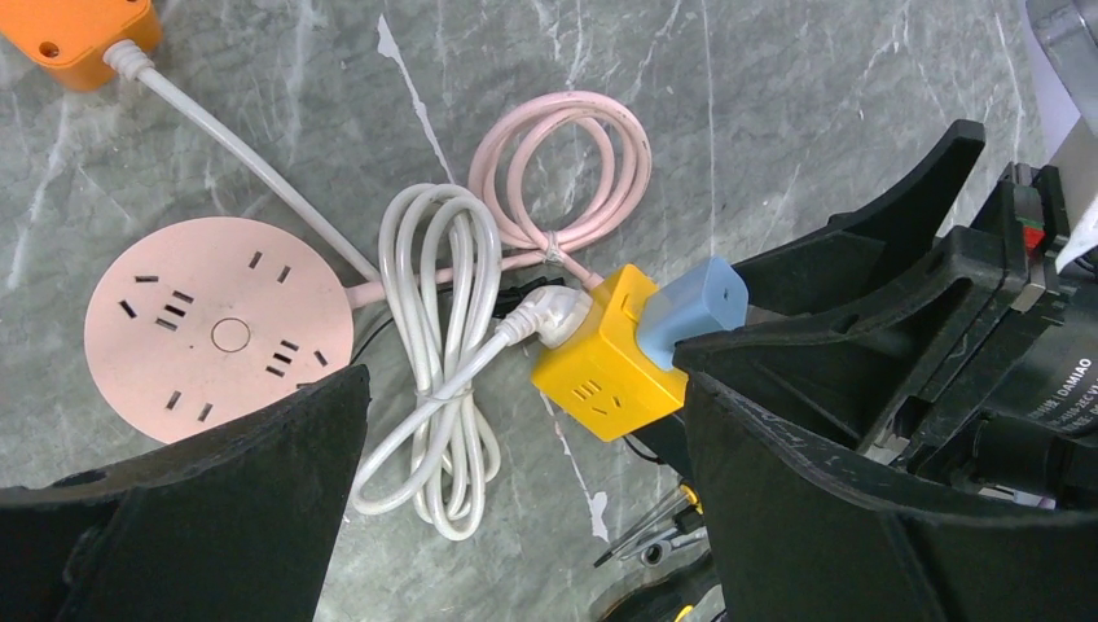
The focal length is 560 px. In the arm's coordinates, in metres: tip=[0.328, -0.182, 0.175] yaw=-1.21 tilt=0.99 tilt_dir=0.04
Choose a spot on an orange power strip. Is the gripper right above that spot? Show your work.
Orange power strip: at (62, 31)
Spot straight below the gripper: (416, 357)
Gap right in the image ≈ -0.135 m
Gap up in the image ≈ 0.123 m
Image right, in the arm's axes = (cos(yaw), sin(yaw)) = (cos(-1.21), sin(-1.21)) = (0.353, -0.936)
Image up, in the arm's axes = (-sin(yaw), cos(yaw)) = (0.936, 0.353)
Move = gap right × image right + gap up × image up = -0.135 × (0.353, -0.936) + 0.123 × (0.936, 0.353) = (0.067, 0.170) m
Goal = tip + move = (0.328, -0.182) + (0.067, 0.170) = (0.395, -0.012) m
Length of the move = √(0.067² + 0.170²) = 0.183 m
Lined up (within 0.02 m)? 0.183 ≥ 0.02, so no
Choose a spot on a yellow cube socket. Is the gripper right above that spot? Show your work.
Yellow cube socket: at (596, 375)
Spot straight below the gripper: (416, 357)
Gap right in the image ≈ 0.079 m
Gap up in the image ≈ -0.008 m
Image right, in the arm's axes = (cos(yaw), sin(yaw)) = (cos(-1.21), sin(-1.21)) = (0.353, -0.936)
Image up, in the arm's axes = (-sin(yaw), cos(yaw)) = (0.936, 0.353)
Move = gap right × image right + gap up × image up = 0.079 × (0.353, -0.936) + (-0.008) × (0.936, 0.353) = (0.020, -0.077) m
Goal = tip + move = (0.328, -0.182) + (0.020, -0.077) = (0.348, -0.259) m
Length of the move = √(0.020² + (-0.077)²) = 0.080 m
Lined up (within 0.02 m)? 0.080 ≥ 0.02, so no
